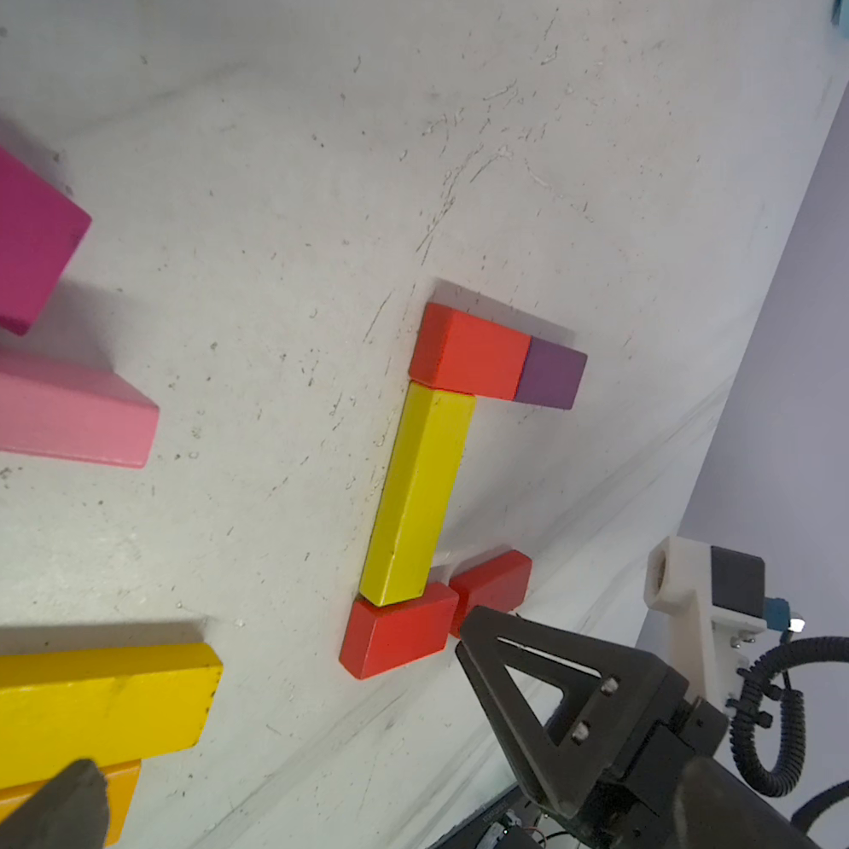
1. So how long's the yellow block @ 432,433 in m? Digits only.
0.09
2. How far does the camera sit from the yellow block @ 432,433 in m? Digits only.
0.23
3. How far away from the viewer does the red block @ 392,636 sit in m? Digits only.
0.26
